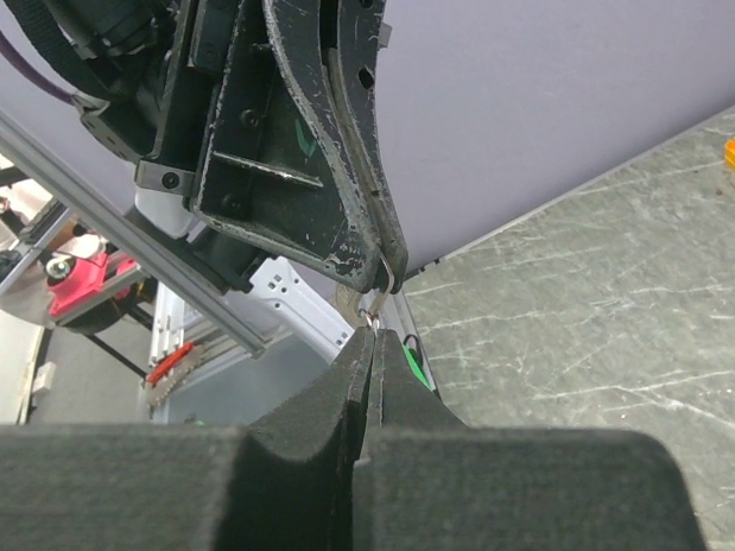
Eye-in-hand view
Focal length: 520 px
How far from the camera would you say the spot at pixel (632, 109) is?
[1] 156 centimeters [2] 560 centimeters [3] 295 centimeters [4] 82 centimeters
4
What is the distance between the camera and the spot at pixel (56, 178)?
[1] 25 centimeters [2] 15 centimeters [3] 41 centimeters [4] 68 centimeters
4
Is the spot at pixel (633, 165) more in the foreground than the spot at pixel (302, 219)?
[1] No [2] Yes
1
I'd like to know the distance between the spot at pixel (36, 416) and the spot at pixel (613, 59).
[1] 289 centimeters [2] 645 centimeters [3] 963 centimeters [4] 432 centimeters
1
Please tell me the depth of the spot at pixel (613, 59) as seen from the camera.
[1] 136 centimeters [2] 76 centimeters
2
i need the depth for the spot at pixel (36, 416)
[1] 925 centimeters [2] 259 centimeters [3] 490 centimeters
2
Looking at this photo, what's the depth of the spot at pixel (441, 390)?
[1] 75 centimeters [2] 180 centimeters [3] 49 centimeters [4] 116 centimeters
1
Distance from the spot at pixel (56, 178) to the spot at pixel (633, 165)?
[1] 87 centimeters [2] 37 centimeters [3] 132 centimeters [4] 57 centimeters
1
